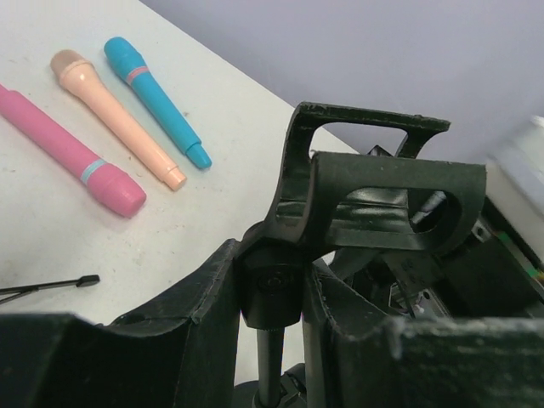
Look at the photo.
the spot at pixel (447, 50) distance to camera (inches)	24.5
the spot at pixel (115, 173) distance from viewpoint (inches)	17.3
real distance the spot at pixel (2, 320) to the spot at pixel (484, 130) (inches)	31.9
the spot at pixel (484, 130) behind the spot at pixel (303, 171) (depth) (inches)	23.2
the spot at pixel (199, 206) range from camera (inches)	20.6
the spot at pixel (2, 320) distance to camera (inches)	1.4
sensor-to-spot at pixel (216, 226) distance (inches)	20.5
